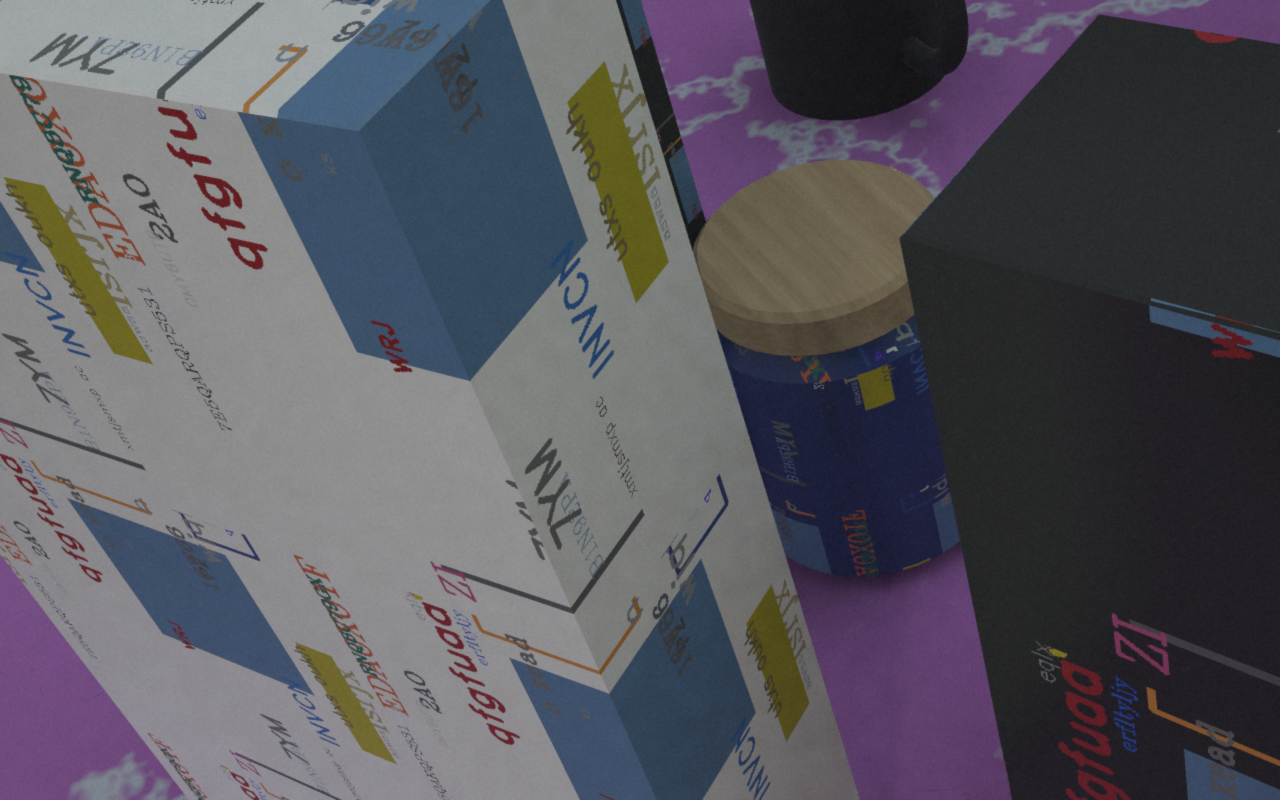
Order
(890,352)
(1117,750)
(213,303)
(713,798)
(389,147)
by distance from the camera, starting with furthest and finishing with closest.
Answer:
(890,352), (1117,750), (713,798), (213,303), (389,147)

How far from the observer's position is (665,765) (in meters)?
0.309

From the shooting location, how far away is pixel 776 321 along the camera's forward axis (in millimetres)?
430

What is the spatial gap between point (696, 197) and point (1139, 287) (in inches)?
9.34

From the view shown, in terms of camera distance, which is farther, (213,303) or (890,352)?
(890,352)

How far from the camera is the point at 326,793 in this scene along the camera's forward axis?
1.356ft

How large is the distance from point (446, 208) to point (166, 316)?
2.79 inches

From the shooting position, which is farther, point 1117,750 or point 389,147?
point 1117,750

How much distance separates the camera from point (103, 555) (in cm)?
37.7

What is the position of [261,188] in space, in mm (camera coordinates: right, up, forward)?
(-51, 29, 233)

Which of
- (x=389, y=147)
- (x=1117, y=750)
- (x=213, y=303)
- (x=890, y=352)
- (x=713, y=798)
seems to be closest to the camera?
(x=389, y=147)

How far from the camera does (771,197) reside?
1.523ft

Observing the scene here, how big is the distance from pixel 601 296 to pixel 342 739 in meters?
0.159

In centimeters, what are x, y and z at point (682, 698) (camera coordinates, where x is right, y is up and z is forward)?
(0.8, -5.4, 30.9)

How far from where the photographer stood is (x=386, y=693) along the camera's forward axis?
34.4cm

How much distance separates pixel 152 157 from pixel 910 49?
43.9cm

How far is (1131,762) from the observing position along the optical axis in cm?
35.2

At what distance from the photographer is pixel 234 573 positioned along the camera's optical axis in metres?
0.342

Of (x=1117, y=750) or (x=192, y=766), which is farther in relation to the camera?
(x=192, y=766)

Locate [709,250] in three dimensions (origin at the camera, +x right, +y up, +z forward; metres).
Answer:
(0.018, 0.039, 0.455)

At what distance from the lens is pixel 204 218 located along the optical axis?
247 millimetres

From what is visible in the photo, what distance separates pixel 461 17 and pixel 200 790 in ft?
1.021

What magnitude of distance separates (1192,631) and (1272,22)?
0.396m
